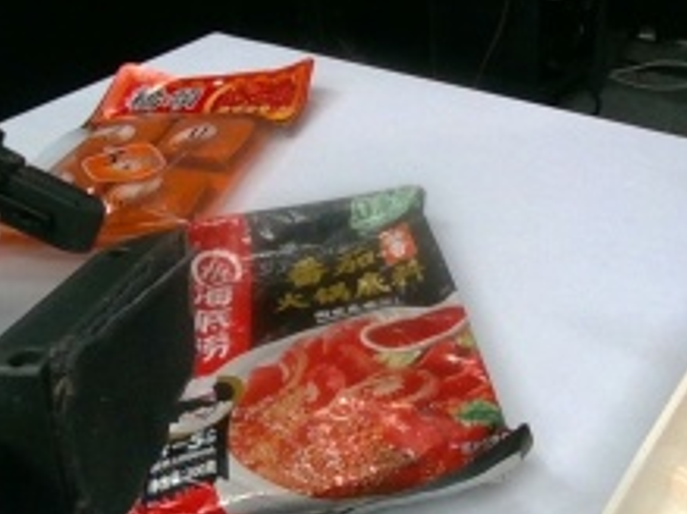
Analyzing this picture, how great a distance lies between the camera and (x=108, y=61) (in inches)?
52.79

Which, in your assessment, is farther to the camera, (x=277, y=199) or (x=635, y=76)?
(x=635, y=76)

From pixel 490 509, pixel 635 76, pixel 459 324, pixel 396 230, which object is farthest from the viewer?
pixel 635 76

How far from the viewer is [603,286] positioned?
0.342 meters

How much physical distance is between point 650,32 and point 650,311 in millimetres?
2116

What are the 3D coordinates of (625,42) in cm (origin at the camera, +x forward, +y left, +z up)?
(210.9, -90.7, 69.0)

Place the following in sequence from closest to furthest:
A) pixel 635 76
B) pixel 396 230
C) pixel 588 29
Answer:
pixel 396 230
pixel 588 29
pixel 635 76

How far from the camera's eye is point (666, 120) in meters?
1.726

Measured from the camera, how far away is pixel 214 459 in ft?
0.798

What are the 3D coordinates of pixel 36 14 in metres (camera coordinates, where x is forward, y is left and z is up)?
(1.192, 0.526, 0.419)

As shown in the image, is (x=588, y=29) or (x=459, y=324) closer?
(x=459, y=324)

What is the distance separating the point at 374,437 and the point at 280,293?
12.5cm

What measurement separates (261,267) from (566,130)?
9.83 inches

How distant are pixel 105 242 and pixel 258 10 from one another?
54.26 inches

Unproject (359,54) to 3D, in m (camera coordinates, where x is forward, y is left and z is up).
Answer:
(1.773, -0.044, 0.531)

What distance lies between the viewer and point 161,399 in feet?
0.288

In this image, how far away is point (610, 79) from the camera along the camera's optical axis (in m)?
1.965

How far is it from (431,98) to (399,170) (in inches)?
4.53

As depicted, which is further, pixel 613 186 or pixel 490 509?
pixel 613 186

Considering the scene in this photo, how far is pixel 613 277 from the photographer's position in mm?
347

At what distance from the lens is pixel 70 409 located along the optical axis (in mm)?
67

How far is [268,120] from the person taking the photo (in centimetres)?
52.4

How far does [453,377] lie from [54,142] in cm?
41.7
